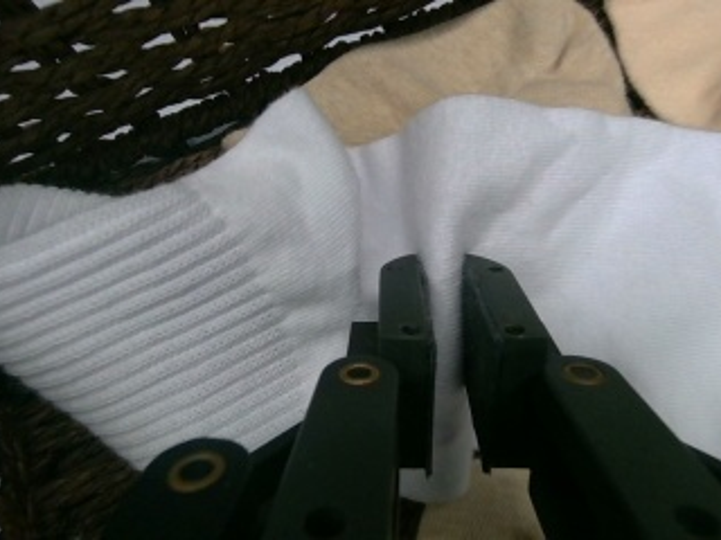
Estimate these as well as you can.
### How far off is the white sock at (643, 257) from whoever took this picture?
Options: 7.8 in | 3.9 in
3.9 in

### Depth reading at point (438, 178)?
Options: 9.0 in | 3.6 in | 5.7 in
3.6 in

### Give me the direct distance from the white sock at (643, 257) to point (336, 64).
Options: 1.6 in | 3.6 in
3.6 in

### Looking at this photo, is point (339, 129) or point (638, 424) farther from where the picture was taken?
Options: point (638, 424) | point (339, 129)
point (339, 129)

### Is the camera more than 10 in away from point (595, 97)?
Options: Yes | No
No

